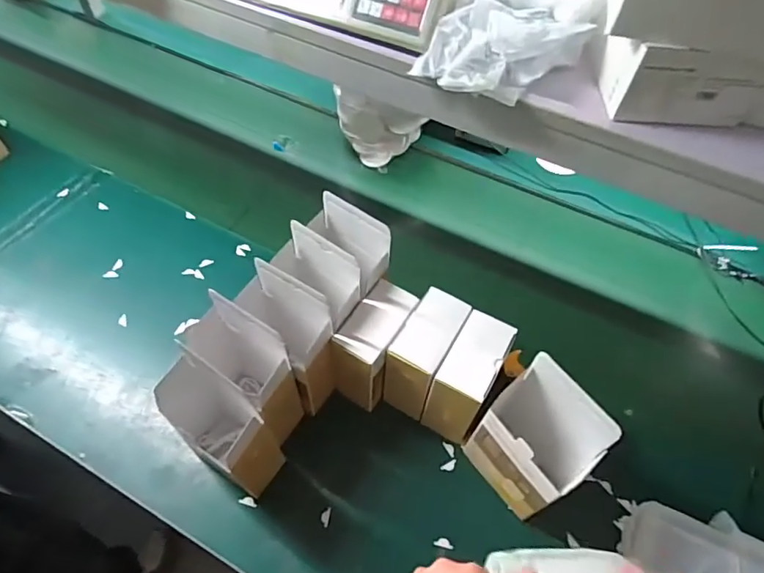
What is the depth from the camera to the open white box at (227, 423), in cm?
64.7
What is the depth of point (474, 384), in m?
0.671
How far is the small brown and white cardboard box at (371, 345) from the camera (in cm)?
73.3
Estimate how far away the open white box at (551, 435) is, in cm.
62.7
